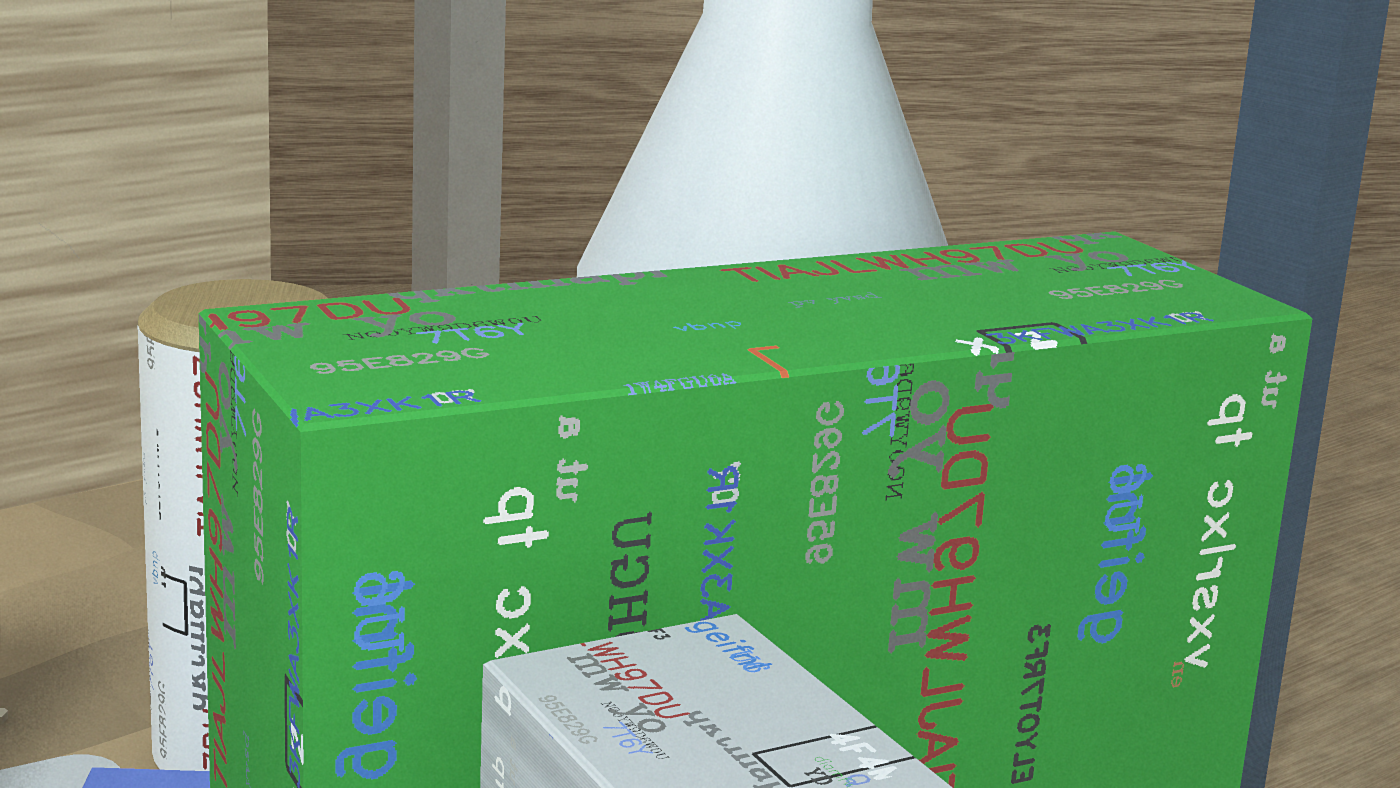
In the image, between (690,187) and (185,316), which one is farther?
(185,316)

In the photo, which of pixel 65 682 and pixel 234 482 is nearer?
pixel 234 482

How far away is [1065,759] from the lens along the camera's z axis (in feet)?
1.188

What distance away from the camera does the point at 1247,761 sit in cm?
175.1

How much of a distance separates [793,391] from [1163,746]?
10.7 centimetres

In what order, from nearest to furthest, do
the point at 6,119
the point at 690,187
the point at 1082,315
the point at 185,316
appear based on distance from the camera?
1. the point at 1082,315
2. the point at 690,187
3. the point at 185,316
4. the point at 6,119

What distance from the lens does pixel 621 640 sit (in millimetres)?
289

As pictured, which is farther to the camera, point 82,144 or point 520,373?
point 82,144

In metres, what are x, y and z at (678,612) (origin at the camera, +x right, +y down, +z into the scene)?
(-0.003, 0.032, 0.317)

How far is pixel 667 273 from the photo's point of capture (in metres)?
0.357

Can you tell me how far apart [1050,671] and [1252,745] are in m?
1.467

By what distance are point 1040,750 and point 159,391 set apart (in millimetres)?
278

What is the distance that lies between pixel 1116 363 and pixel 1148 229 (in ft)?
10.628

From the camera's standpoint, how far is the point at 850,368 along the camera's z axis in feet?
1.040

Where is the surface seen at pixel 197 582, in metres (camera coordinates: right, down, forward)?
(-0.130, 0.049, 0.562)

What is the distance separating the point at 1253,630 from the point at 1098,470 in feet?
0.167

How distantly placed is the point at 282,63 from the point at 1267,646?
185.9cm

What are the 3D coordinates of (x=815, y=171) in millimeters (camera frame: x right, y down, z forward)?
(21, -40, 394)

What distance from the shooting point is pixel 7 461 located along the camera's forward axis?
0.915m

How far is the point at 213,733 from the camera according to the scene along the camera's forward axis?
346 millimetres

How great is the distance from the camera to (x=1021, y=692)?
35.3 cm

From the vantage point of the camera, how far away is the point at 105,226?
913mm

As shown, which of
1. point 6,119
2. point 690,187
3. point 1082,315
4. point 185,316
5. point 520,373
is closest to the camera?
point 520,373
